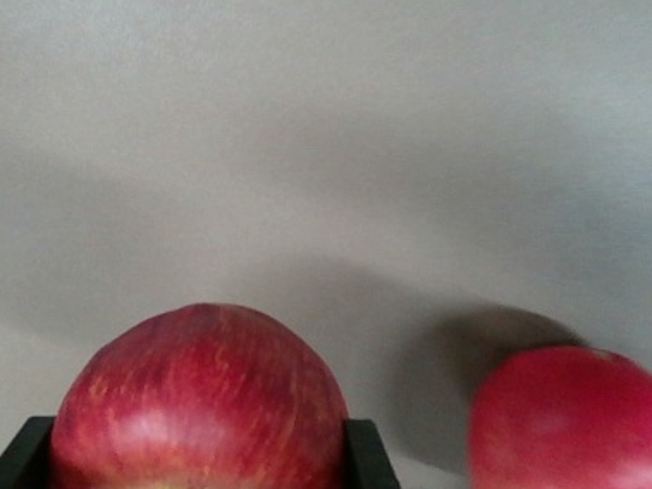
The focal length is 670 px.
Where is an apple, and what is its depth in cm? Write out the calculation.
Pixel: (198, 458)
Endpoints: (50, 463), (343, 463)
Size in the image = 343 - 50 = 293 px
Actual size ~ 6.1 cm
Distance = focal length * actual size / size in the image = 670 * 6.1 / 293 = 13.9 cm
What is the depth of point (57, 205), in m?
0.27
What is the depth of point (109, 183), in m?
0.27
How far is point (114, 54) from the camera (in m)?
0.26
